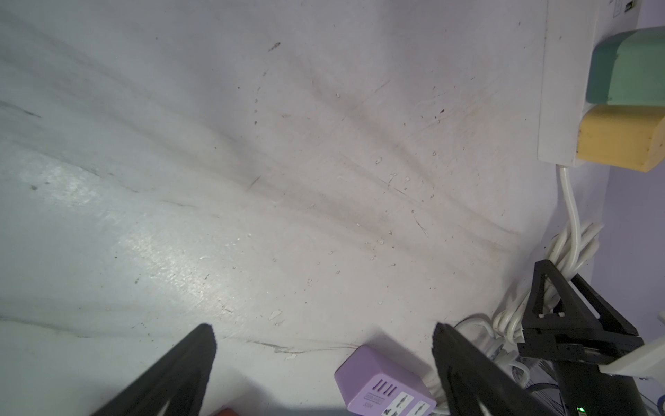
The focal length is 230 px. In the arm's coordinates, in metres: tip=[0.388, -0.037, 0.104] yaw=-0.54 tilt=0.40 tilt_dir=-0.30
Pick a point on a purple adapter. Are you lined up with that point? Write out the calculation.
Purple adapter: at (382, 389)
Spot straight below the gripper: (284, 236)
Gap right in the picture: about 0.082 m
Gap up in the picture: about -0.168 m
Picture right, in the arm's axes = (cos(yaw), sin(yaw)) = (cos(-0.54), sin(-0.54)) = (0.858, -0.514)
Picture up, in the arm's axes = (-sin(yaw), cos(yaw)) = (0.514, 0.858)
Move = gap right * picture right + gap up * picture up = 0.082 * (0.858, -0.514) + (-0.168) * (0.514, 0.858) = (-0.016, -0.186) m
New position = tip + move = (0.388, -0.037) + (-0.016, -0.186) = (0.372, -0.223) m
Distance to move = sqrt((-0.016)^2 + (-0.186)^2) = 0.187 m
Lined up (within 0.02 m)? 0.187 >= 0.02, so no
